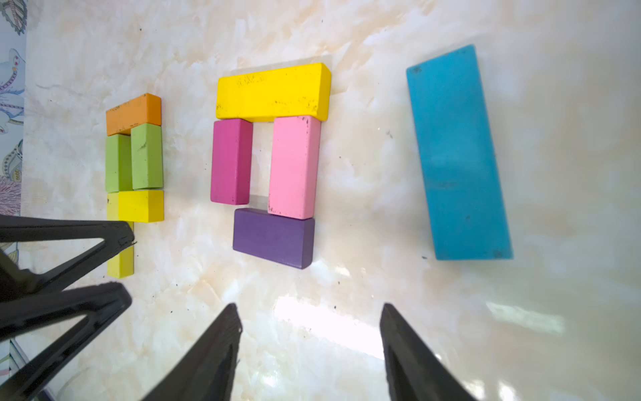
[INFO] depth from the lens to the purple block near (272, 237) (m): 0.150
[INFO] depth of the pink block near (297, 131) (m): 0.142
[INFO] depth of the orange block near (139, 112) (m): 0.230
